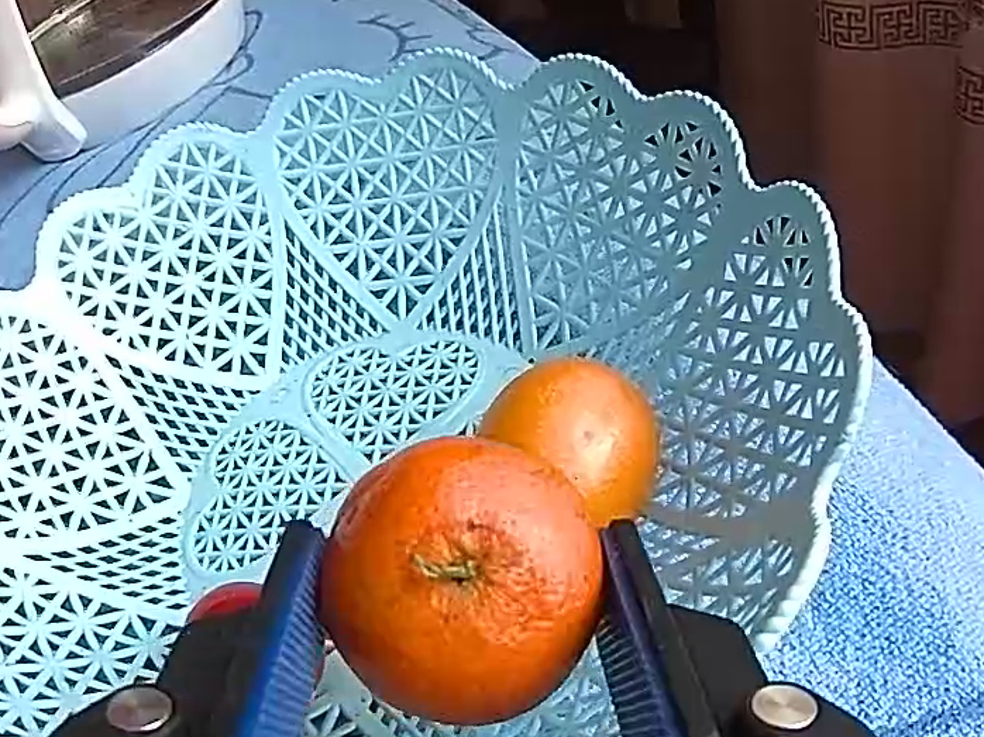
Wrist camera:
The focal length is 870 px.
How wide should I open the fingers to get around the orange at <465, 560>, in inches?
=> Maybe 1.4 in.
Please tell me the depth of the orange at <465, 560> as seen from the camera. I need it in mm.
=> It's 102 mm away.
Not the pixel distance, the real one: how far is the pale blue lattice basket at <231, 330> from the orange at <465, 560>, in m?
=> Around 0.162 m, point to point.
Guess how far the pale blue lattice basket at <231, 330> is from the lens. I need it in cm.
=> 24.7 cm from the camera.
